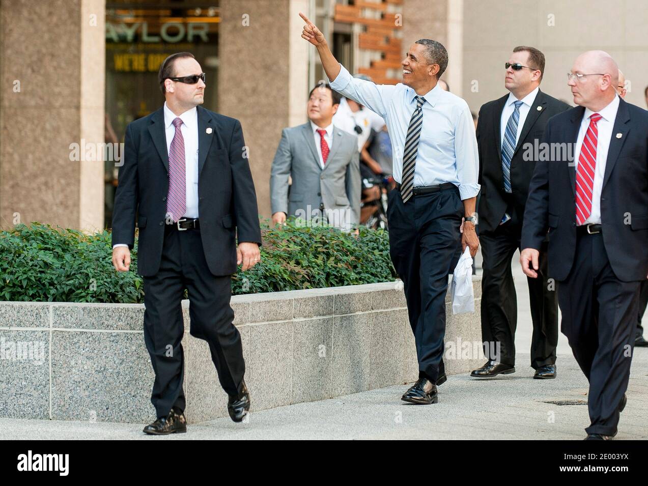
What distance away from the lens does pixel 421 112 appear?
297 inches

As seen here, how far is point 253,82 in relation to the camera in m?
14.5

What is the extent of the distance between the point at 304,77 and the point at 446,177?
735cm

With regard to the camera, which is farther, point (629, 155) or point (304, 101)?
point (304, 101)

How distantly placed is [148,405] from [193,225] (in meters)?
1.10

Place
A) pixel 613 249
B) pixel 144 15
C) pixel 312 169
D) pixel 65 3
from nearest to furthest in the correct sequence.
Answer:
pixel 613 249 → pixel 312 169 → pixel 65 3 → pixel 144 15

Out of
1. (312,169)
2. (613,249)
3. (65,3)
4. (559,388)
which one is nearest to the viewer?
(613,249)

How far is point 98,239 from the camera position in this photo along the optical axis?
7807 mm

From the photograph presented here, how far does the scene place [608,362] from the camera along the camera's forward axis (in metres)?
6.04

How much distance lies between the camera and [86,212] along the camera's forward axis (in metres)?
12.5

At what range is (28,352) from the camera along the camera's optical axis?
670cm

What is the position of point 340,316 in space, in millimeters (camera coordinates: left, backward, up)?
(-112, -7738, -492)

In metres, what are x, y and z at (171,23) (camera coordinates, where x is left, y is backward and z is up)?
(2.37, -18.08, 3.42)

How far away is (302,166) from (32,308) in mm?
3602

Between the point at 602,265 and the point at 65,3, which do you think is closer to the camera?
the point at 602,265

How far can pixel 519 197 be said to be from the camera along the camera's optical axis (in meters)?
8.45

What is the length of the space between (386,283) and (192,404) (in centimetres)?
226

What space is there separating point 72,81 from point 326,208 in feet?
13.3

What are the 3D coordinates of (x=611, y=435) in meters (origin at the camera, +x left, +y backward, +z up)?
(-1.48, -5.99, -0.99)

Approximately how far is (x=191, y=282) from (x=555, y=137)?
2151 millimetres

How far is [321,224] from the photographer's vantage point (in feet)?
30.4

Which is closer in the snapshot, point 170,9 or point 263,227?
point 263,227

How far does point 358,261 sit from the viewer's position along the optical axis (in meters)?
8.78
